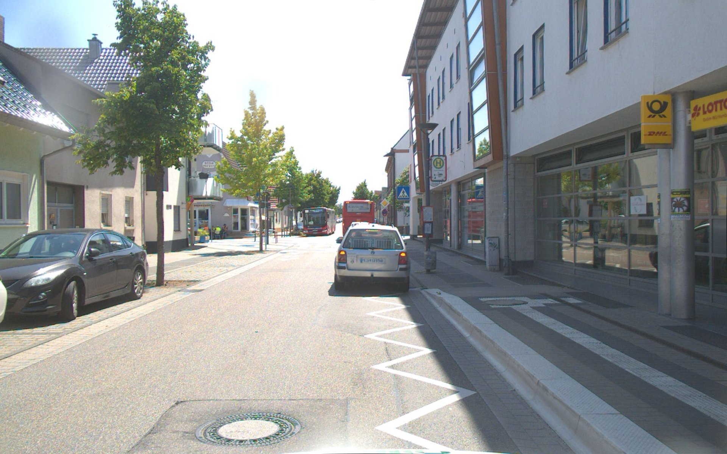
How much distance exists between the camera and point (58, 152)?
18538 millimetres

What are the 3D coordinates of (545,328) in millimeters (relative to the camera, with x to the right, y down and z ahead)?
(2231, 1281, 7761)

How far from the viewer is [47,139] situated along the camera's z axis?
19059 mm

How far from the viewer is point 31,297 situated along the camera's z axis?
9269mm

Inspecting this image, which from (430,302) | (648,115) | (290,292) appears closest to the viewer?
(648,115)

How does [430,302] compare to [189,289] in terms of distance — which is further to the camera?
[189,289]

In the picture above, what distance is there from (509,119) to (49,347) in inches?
515

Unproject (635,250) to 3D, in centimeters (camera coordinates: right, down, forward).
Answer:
(527, 52, 1210)

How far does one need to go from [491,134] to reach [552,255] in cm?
369

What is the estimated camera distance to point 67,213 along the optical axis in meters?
21.3

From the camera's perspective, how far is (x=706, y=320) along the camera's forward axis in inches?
321

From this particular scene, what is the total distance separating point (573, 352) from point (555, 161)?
1128cm

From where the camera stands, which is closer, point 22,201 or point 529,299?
point 529,299

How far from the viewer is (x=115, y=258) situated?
37.7 ft

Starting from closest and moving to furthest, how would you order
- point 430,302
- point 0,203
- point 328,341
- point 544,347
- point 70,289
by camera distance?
point 544,347 → point 328,341 → point 70,289 → point 430,302 → point 0,203

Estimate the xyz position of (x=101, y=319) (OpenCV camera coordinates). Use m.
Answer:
(-4.37, 1.49, 9.96)

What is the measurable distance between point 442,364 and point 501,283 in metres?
8.57

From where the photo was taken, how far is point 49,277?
31.1 ft

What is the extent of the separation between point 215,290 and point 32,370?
765cm

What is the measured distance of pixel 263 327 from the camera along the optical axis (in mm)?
8947

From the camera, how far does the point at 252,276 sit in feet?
57.6

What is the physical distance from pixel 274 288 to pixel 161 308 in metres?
3.34

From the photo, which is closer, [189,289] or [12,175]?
[189,289]
